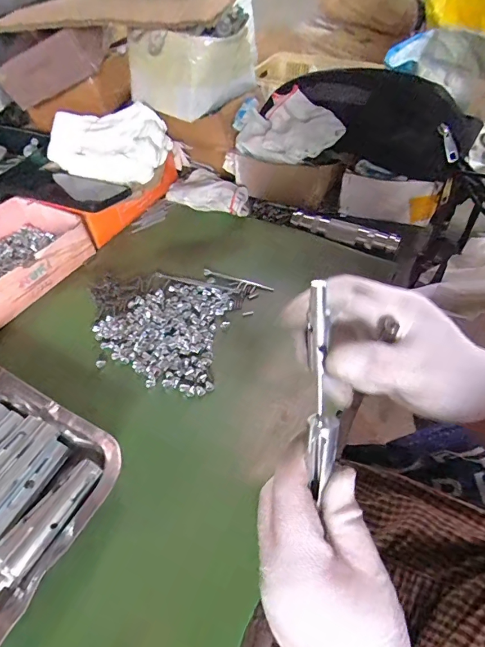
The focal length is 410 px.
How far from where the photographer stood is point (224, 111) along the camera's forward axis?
53.1 centimetres

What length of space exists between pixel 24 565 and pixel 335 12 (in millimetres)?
1852

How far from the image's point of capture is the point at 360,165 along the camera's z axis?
0.516 metres

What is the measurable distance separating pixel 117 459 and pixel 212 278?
240 mm

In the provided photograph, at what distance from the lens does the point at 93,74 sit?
0.520 metres

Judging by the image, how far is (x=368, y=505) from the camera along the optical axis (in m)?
0.431

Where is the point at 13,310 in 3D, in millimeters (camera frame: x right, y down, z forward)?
(-254, -14, 451)

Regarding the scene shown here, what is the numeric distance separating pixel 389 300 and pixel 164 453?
0.243 meters

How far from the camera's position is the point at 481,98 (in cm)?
81.8

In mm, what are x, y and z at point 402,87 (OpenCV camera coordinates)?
(185, -274, 470)

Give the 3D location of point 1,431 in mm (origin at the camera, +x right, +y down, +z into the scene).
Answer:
(-200, 90, 337)

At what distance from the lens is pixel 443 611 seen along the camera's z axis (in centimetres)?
35.0

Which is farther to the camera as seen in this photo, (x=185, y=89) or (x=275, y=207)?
(x=275, y=207)

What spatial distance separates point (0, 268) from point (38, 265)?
9.6cm

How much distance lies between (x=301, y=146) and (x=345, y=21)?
132.7 cm

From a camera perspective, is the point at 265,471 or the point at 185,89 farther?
the point at 185,89

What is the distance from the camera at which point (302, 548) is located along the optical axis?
0.672 feet

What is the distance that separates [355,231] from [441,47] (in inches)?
20.18

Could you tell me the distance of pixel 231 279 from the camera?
48.0 cm

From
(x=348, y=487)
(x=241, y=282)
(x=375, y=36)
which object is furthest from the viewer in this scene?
(x=375, y=36)

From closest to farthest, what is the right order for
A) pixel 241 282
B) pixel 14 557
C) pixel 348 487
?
pixel 348 487
pixel 14 557
pixel 241 282

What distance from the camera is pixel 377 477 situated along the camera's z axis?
0.458 m

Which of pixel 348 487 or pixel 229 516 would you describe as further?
pixel 229 516
